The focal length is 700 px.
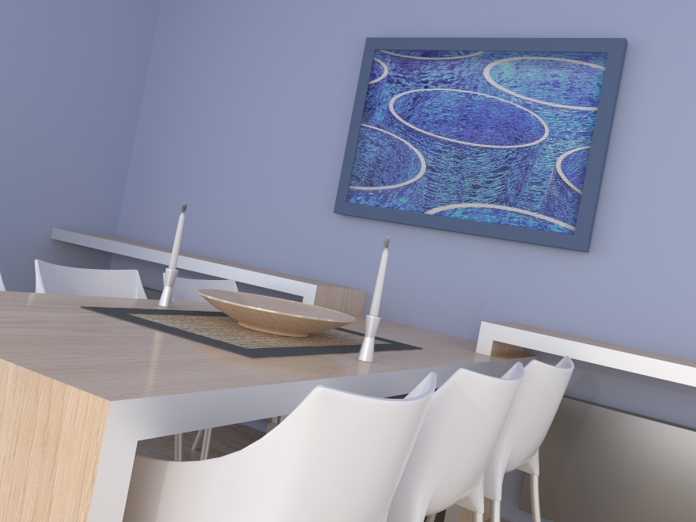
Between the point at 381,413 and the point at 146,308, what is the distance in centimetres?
124

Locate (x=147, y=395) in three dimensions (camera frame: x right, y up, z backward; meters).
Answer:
(-0.31, -0.21, -1.09)

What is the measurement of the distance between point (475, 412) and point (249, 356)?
21.0 inches

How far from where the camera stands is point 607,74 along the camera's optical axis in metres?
2.92

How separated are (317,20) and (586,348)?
2.29 metres

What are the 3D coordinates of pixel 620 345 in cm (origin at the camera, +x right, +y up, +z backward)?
(111, -34, -285)

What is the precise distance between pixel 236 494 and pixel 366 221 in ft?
8.23

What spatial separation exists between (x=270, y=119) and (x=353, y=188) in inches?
28.7

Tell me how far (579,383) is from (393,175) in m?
1.27

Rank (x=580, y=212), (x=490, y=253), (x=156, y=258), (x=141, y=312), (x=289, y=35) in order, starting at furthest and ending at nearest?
(x=289, y=35), (x=156, y=258), (x=490, y=253), (x=580, y=212), (x=141, y=312)

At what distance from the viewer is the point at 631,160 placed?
291 cm

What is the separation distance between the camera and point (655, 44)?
290 cm

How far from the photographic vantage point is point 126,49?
167 inches

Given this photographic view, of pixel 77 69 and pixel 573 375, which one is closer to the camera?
pixel 573 375

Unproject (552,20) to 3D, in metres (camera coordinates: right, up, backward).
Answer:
(0.92, 1.08, -3.13)

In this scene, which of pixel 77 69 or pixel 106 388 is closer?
pixel 106 388

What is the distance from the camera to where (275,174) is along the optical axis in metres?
3.82

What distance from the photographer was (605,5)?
302cm

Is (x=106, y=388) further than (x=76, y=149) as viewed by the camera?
No

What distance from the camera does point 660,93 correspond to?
288 cm

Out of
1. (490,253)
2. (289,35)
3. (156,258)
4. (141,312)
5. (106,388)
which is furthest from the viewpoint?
(289,35)

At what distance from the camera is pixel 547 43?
3059 millimetres

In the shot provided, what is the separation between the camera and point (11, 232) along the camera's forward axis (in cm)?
379
